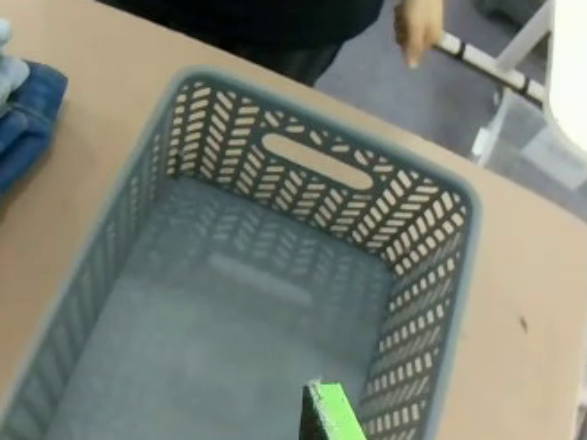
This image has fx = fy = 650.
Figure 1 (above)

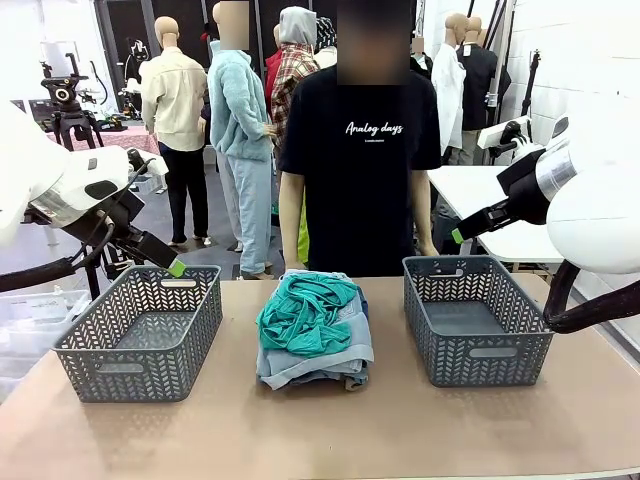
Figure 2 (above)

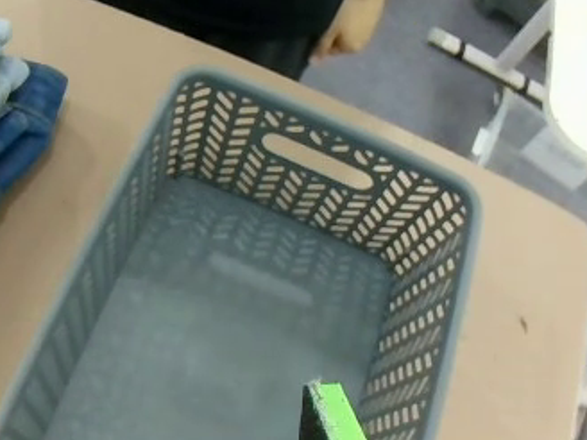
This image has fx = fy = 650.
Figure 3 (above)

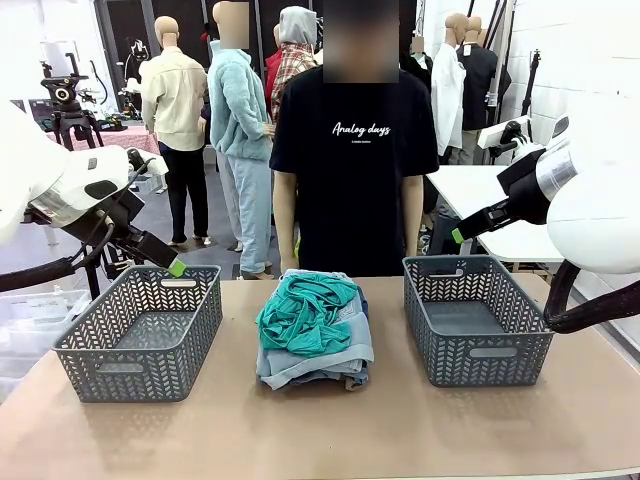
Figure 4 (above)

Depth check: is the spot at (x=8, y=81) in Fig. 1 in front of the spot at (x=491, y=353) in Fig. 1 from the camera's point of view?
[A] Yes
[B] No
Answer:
A
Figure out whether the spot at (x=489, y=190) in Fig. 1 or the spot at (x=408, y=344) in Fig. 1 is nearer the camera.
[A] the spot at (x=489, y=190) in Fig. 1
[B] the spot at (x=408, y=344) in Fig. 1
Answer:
B
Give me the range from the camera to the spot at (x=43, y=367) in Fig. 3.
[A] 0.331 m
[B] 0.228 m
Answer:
A
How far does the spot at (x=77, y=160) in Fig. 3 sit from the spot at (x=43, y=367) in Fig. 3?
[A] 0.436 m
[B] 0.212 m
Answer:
B
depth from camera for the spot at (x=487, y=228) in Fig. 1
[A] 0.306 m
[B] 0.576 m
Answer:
B
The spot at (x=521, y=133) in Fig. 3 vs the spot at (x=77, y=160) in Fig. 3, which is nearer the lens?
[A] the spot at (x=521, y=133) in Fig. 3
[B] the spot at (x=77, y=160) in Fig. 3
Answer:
B
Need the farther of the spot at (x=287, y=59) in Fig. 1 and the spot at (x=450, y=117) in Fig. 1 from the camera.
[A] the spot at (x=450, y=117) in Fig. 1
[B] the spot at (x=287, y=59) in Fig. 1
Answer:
A
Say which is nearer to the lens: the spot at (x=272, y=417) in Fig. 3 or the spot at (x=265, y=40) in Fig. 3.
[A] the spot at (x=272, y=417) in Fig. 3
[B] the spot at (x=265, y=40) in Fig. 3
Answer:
A
